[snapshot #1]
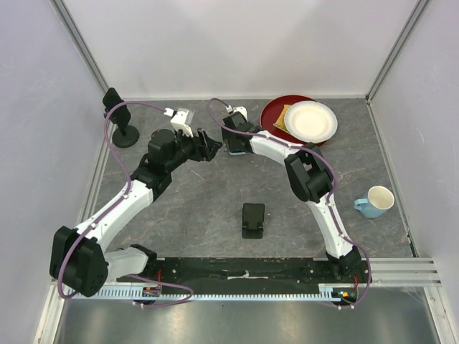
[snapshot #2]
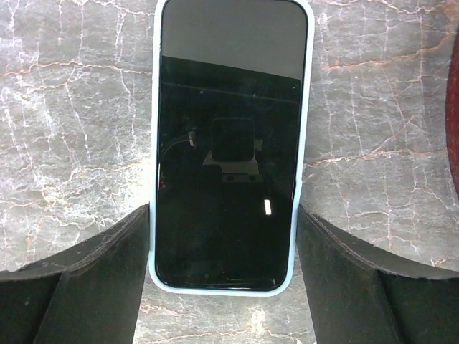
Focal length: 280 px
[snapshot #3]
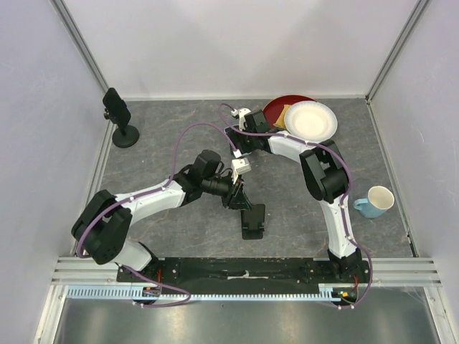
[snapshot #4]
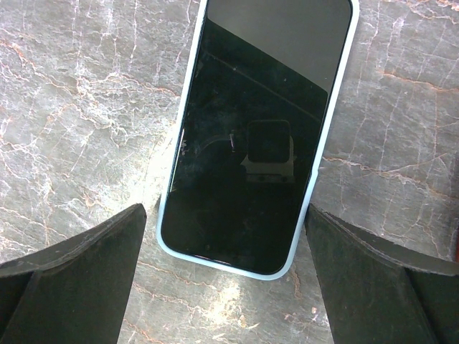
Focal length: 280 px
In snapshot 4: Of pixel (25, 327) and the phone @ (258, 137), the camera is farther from the phone @ (258, 137).
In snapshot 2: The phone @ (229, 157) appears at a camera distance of 13.9 cm.
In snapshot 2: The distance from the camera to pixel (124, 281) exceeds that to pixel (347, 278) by 2.0 cm.
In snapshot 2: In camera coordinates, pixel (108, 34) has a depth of 14.3 cm.
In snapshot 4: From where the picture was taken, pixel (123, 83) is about 15.9 cm away.
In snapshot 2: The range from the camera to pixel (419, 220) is 15.3 cm.
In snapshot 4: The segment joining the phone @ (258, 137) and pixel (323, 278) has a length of 7.2 cm.
